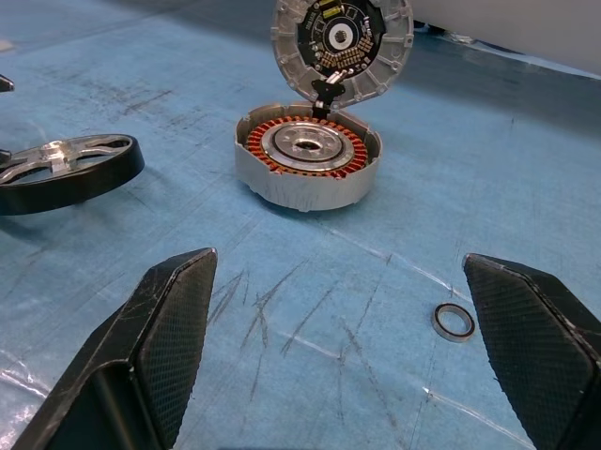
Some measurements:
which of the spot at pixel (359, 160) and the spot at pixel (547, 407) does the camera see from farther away spot at pixel (359, 160)
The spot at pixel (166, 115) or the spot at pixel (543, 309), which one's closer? spot at pixel (543, 309)
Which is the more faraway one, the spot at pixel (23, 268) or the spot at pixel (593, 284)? spot at pixel (593, 284)
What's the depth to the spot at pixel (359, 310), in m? 0.187
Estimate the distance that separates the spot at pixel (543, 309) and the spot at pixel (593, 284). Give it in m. 0.198
